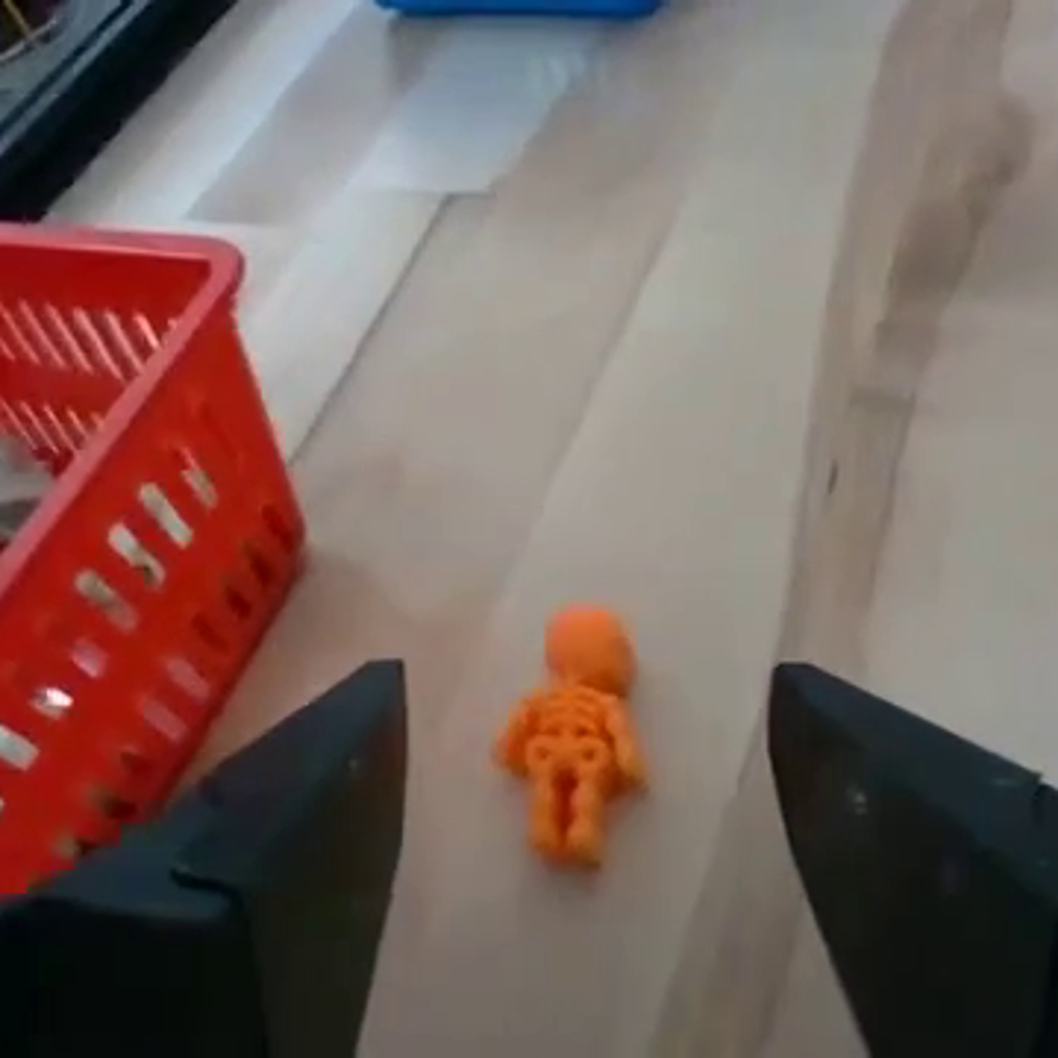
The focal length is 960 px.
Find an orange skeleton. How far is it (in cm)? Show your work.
Location: (568, 756)
Edges: (560, 613), (579, 868)
Apparent span = sqrt((579 - 560)**2 + (868 - 613)**2) = 256 px
Real span ~ 3.5 cm
Depth = focal length * real span / apparent span = 960 * 3.5 / 256 = 13.1 cm
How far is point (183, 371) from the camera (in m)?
0.123
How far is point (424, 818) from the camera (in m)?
0.137
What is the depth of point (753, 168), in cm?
19.6
